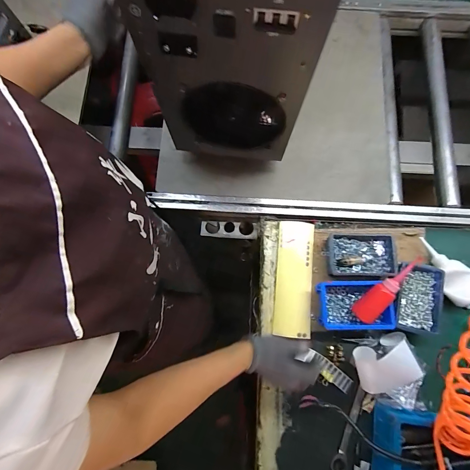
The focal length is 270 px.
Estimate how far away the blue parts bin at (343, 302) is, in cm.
58.4
